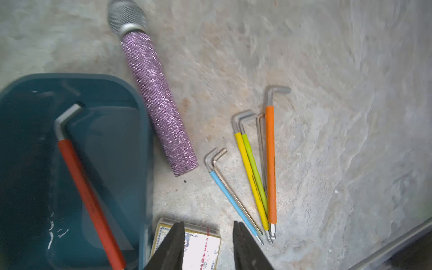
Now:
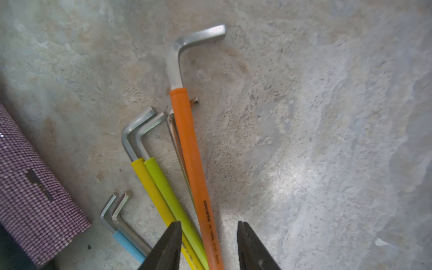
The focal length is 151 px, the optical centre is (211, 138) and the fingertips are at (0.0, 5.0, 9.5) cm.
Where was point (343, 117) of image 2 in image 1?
[326, 136]
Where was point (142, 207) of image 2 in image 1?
[230, 160]
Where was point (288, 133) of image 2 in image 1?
[306, 137]
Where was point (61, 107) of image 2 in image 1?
[197, 95]
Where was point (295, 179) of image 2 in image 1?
[307, 158]
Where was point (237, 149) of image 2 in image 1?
[285, 139]
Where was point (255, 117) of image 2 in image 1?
[294, 127]
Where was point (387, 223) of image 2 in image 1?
[338, 183]
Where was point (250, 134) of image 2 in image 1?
[292, 134]
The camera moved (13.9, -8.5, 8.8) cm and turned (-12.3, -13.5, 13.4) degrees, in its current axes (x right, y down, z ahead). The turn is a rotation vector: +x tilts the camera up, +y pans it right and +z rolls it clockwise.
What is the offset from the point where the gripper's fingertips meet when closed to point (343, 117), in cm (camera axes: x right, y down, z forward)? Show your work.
In image 1: (326, 136)
Lens distortion: small
Without the rotation = (326, 136) rotated by (12.3, 13.5, -13.4) degrees = (396, 57)
Shift in y = 57 - 117 = -60 px
Pixels from centre = 57 - 138 = -81 px
Depth = (focal length × move down - pixels from centre × move ahead) / shift = (151 × (-8.5) - (-81) × 8.8) / (-60) = (-1283.5 - (-712.8)) / (-60) = -570.7 / (-60) = 9.5 cm
Right of the camera = (x - centre x) × depth / focal length = (343 - 211) × 9.5 / 151 = 8.3 cm
Down from the camera = (y - centre y) × depth / focal length = (117 - 138) × 9.5 / 151 = -1.3 cm
From the fingertips = (right, down, depth) - fingertips = (8.3, -1.3, 9.5) - (0.0, 5.0, 9.5) = (8.3, -6.3, 0.0) cm
Would closing now pinch that exact spot? no
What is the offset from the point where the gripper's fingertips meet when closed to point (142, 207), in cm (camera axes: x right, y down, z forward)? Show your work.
In image 1: (230, 160)
Lens distortion: small
Without the rotation = (230, 160) rotated by (12.3, 13.5, -13.4) degrees = (269, 118)
Shift in x = 269 - 142 = 127 px
Pixels from centre = 269 - 211 = 58 px
Depth = (focal length × move right - pixels from centre × move ahead) / shift = (151 × 13.9 - 58 × 8.8) / 127 = (2098.9 - 510.4) / 127 = 1588.5 / 127 = 12.5 cm
Right of the camera ≈ -5.7 cm
Down from the camera ≈ 5.3 cm
From the fingertips = (right, down, depth) - fingertips = (-5.7, 5.3, 12.5) - (0.0, 5.0, 9.5) = (-5.7, 0.3, 3.0) cm
Would closing now pinch that exact spot? no
